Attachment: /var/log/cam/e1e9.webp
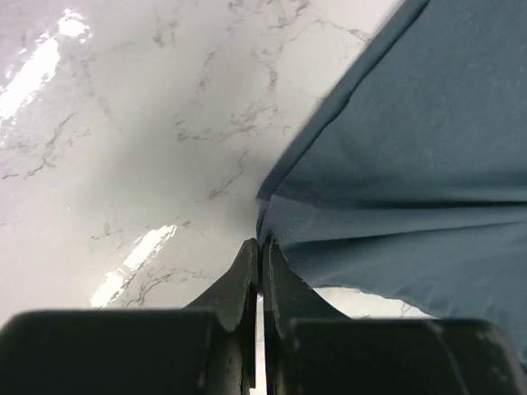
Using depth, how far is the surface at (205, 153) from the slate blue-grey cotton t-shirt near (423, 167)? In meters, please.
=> about 0.130 m
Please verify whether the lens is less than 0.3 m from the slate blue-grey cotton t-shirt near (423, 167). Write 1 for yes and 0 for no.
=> 1
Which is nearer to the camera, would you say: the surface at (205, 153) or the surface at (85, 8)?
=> the surface at (85, 8)
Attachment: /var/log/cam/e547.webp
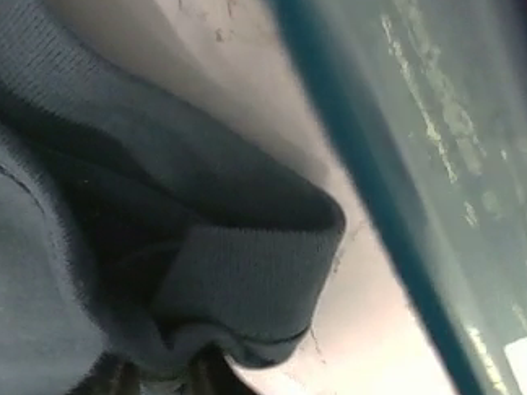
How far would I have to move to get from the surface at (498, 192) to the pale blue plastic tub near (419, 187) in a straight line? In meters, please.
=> about 0.014 m
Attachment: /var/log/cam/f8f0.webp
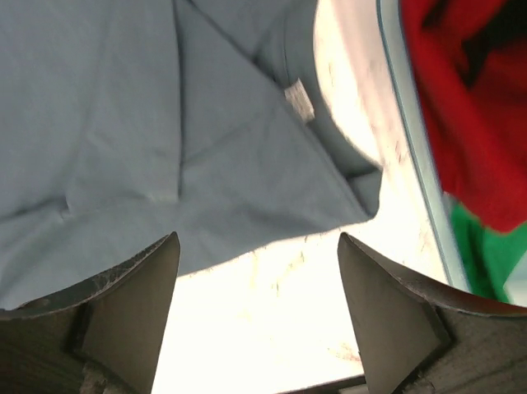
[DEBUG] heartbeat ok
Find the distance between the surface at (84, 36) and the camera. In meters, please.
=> about 0.250 m
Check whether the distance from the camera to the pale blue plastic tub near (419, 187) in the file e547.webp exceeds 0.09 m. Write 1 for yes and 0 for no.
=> 1
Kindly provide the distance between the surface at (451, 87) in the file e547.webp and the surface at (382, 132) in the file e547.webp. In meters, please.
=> about 0.013 m
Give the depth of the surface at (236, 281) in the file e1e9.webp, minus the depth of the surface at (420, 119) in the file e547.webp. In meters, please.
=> -0.022 m
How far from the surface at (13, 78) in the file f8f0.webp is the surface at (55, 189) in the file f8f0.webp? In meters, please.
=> about 0.099 m
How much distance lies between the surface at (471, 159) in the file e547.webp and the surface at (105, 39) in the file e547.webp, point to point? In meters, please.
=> about 0.070 m
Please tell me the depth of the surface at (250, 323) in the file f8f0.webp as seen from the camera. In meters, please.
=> about 0.335 m
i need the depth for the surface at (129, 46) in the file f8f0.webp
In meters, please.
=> about 0.250 m
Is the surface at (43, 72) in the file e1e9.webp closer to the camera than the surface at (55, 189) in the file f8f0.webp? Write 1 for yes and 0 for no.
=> 1
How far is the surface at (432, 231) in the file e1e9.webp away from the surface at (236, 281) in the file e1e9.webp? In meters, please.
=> about 0.171 m
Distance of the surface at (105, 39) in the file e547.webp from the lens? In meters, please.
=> about 0.117 m
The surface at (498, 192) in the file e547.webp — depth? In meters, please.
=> about 0.125 m
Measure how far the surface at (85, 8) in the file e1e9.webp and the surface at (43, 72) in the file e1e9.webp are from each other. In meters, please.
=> about 0.028 m
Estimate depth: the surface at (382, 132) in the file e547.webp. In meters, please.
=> about 0.121 m
